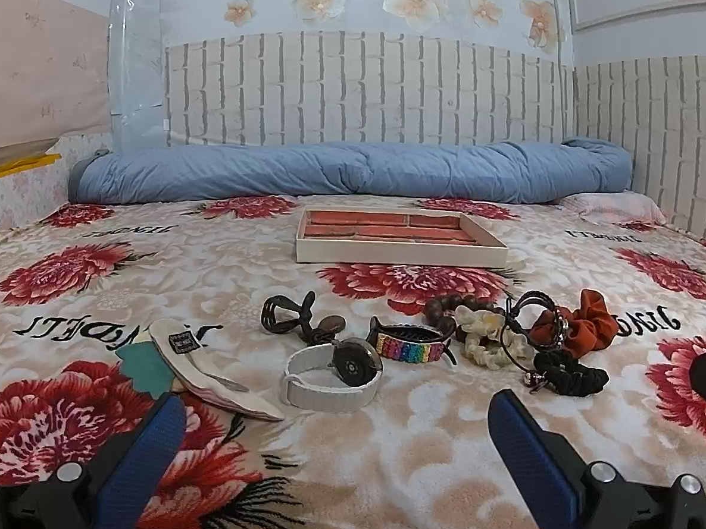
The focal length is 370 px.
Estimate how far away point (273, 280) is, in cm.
47.3
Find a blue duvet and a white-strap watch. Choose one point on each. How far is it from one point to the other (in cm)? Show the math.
Blue duvet: at (508, 172), depth ≈ 102.5 cm
White-strap watch: at (353, 358), depth ≈ 28.4 cm
Gap in the image plane ≈ 68.3 cm
Depth gap = 102.5 − 28.4 = 74.1 cm
Straight-line distance = √(gap in the image plane² + depth gap²) = √(68.3² + 74.1²) = 100.8 cm
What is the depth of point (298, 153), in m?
1.05
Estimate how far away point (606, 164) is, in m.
0.95
